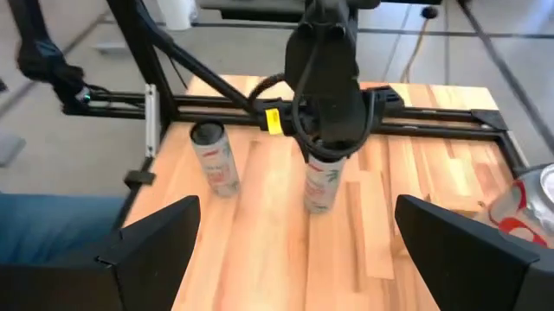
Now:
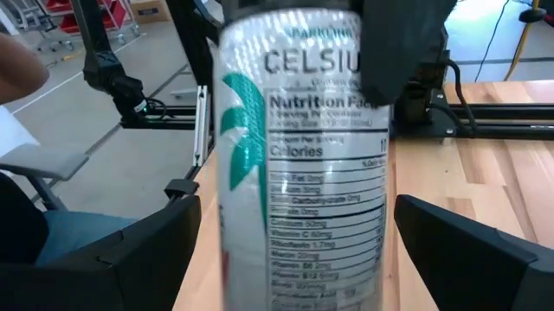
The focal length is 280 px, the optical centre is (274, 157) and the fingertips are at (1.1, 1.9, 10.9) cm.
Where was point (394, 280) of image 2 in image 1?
[305, 243]
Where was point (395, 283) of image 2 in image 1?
[306, 246]
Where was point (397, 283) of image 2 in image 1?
[307, 245]
